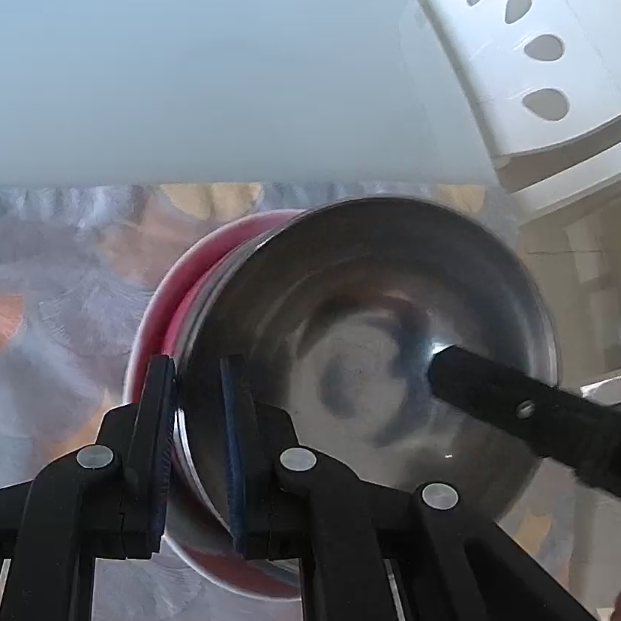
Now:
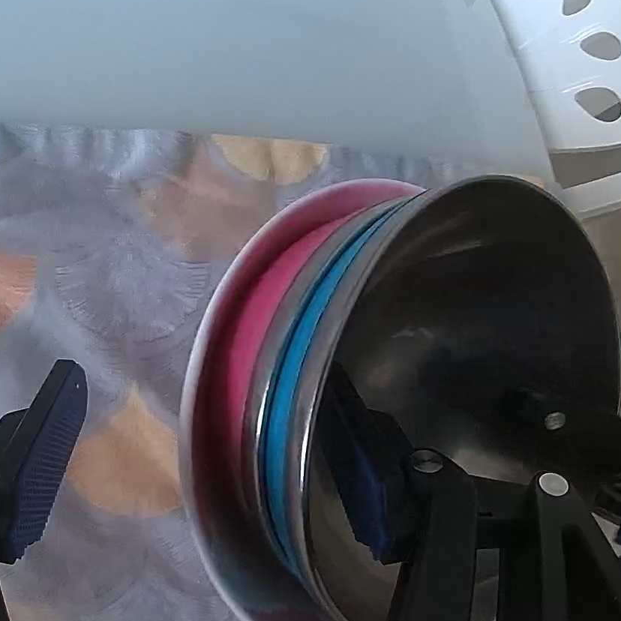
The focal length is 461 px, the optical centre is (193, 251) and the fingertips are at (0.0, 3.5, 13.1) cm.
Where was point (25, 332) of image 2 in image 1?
[17, 354]
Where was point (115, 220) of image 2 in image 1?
[84, 261]
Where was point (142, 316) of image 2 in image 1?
[109, 336]
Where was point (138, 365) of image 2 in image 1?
[107, 375]
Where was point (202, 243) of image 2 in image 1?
[154, 274]
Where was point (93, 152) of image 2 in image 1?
[63, 208]
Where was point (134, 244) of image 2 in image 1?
[100, 279]
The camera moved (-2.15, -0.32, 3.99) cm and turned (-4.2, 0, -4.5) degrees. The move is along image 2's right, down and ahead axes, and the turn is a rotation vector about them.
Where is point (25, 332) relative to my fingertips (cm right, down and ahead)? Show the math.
Same point in image 1: (17, 354)
Lens distortion: too large to triangulate
Depth ~ 14.9 cm
Right of the camera ~ -5.8 cm
Down from the camera ~ 2.8 cm
From the fingertips = (right, down, depth) - fingertips = (-5.8, 2.8, 14.9) - (0.0, 3.5, 13.1) = (-5.8, -0.7, 1.8) cm
Would the fingertips close on that exact spot? no
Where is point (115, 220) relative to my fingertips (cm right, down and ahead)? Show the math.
Same point in image 1: (84, 261)
Lens distortion: too large to triangulate
Depth ~ 16.7 cm
Right of the camera = (x - centre x) * depth / focal length = (115 - 193) * 16.7 / 461 = -2.8 cm
Down from the camera = (y - centre y) * depth / focal length = (220 - 251) * 16.7 / 461 = -1.1 cm
From the fingertips = (right, down, depth) - fingertips = (-2.8, -1.1, 16.7) - (0.0, 3.5, 13.1) = (-2.8, -4.6, 3.6) cm
Would the fingertips close on that exact spot? no
